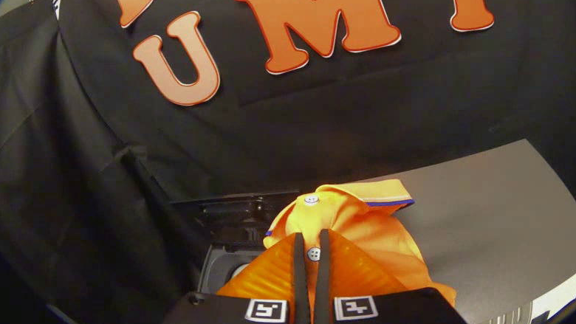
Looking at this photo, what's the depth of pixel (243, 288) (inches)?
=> about 3.5 in
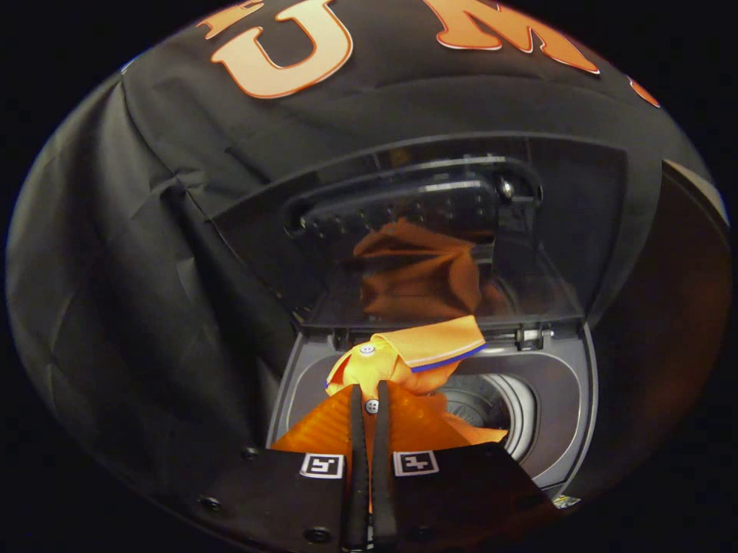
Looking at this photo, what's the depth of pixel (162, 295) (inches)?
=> about 18.8 in
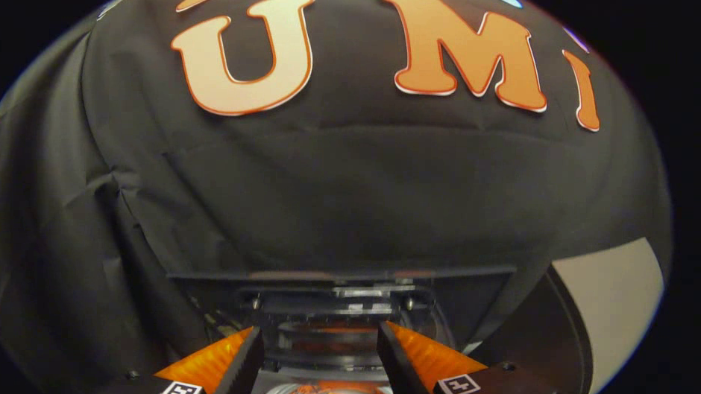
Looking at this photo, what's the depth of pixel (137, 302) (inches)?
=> about 16.4 in
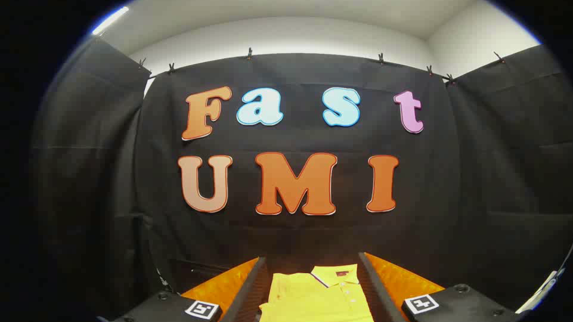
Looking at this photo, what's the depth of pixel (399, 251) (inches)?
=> about 31.5 in
